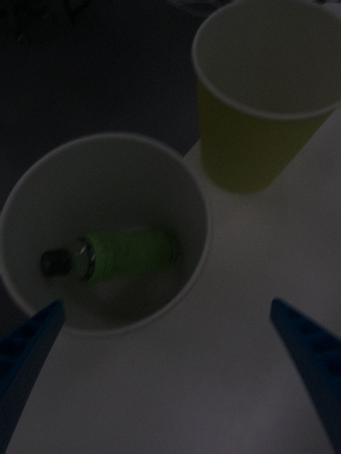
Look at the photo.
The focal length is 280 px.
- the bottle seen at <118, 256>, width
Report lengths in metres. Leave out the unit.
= 0.063
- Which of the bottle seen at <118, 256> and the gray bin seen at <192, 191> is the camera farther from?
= bottle
